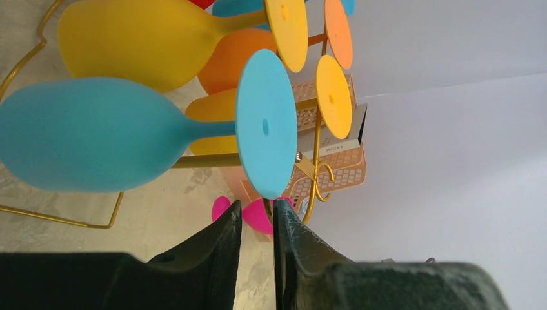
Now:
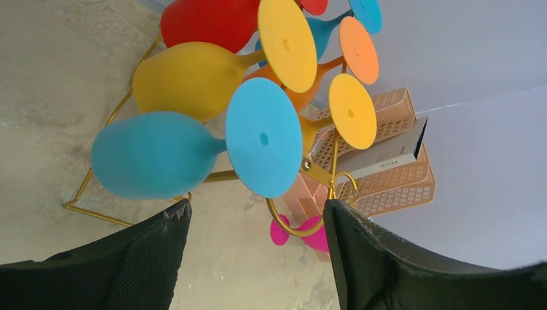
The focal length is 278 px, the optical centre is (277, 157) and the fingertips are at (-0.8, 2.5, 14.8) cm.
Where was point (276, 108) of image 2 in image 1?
[278, 90]
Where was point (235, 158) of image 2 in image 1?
[242, 148]
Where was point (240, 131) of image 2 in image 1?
[246, 115]
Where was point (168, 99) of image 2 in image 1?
[116, 61]
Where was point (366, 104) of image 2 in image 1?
[343, 91]
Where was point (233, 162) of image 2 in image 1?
[241, 152]
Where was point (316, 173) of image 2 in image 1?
[304, 165]
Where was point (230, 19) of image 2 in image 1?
out of view
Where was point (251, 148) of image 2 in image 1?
[255, 137]
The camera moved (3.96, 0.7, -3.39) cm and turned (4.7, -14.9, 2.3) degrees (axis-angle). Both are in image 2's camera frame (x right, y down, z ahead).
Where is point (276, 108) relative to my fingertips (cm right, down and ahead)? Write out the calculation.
Match in image 1: (278, 90)
Lens distortion: small
With the camera's turn undone = (278, 90) rotated by (-4.7, 14.9, -2.3) degrees = (349, 111)
Parallax in x = 349 − 276 = 73 px
Pixels from centre = 349 − 277 = 72 px
Depth = (focal length × move right − pixels from centre × move ahead) ÷ parallax = (278 × 3.96 − 72 × (-3.39)) ÷ 73 = (1100.88 − (-244.08)) ÷ 73 = 1344.96 ÷ 73 = 18.4 cm
Right of the camera = (x − centre x) × depth ÷ focal length = (276 − 277) × 18.4 ÷ 278 = -0.1 cm
Down from the camera = (y − centre y) × depth ÷ focal length = (108 − 157) × 18.4 ÷ 278 = -3.2 cm
From the fingertips = (right, down, depth) − fingertips = (-0.1, -3.2, 18.4) − (-0.8, 2.5, 14.8) = (0.7, -5.7, 3.6) cm
Would the fingertips close on that exact spot? no
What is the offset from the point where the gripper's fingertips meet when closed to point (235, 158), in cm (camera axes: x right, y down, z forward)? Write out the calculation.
Match in image 1: (242, 148)
Lens distortion: small
With the camera's turn undone = (242, 148) rotated by (-4.7, 14.9, -2.3) degrees = (315, 171)
Parallax in x = 315 − 235 = 80 px
Pixels from centre = 315 − 277 = 38 px
Depth = (focal length × move right − pixels from centre × move ahead) ÷ parallax = (278 × 3.96 − 38 × (-3.39)) ÷ 80 = (1100.88 − (-128.82)) ÷ 80 = 1229.7 ÷ 80 = 15.4 cm
Right of the camera = (x − centre x) × depth ÷ focal length = (235 − 277) × 15.4 ÷ 278 = -2.3 cm
Down from the camera = (y − centre y) × depth ÷ focal length = (158 − 157) × 15.4 ÷ 278 = 0.1 cm
From the fingertips = (right, down, depth) − fingertips = (-2.3, 0.1, 15.4) − (-0.8, 2.5, 14.8) = (-1.5, -2.4, 0.6) cm
Would the fingertips close on that exact spot? no
